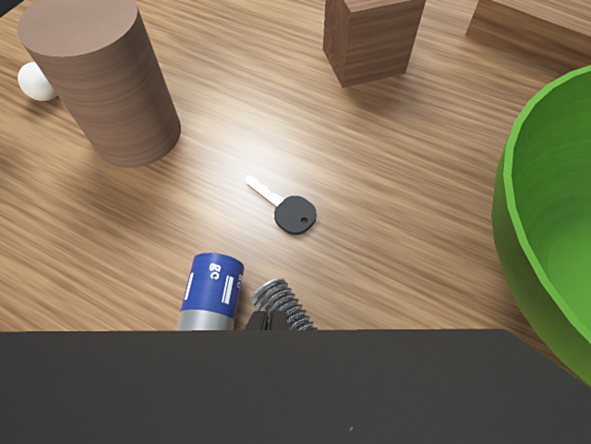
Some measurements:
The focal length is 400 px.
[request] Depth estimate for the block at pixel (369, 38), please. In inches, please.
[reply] 10.0in
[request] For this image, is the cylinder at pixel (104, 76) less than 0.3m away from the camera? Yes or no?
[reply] yes
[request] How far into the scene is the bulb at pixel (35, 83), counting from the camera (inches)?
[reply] 10.3in
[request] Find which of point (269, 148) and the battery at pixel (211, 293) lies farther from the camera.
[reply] point (269, 148)
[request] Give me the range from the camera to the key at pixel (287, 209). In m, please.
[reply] 0.231m
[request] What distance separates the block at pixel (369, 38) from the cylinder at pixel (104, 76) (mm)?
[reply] 158mm
